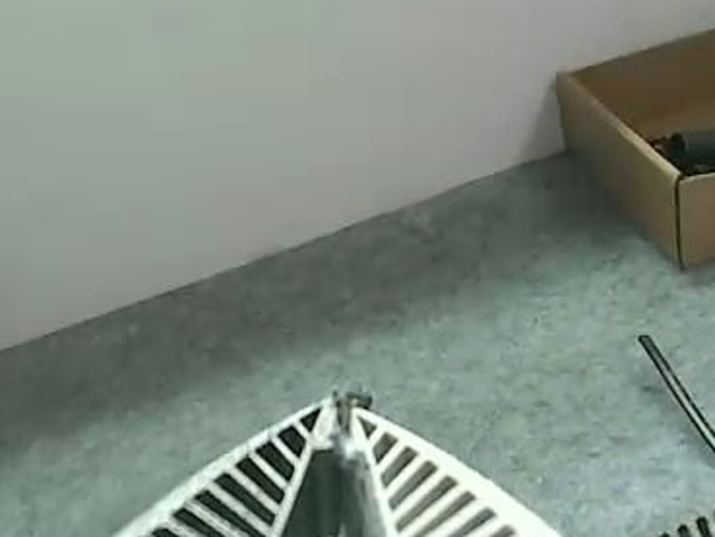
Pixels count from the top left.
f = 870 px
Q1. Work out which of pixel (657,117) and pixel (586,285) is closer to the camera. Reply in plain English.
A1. That's pixel (586,285).

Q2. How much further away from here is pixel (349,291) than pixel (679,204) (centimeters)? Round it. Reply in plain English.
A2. Pixel (349,291) sits 7 centimeters further back.

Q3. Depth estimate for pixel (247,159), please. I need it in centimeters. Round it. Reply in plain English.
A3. 49 centimeters from the camera.

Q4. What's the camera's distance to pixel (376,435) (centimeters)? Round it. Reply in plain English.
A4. Somewhere near 11 centimeters.

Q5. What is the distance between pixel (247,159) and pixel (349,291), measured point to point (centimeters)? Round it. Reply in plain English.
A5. I'd say 10 centimeters.

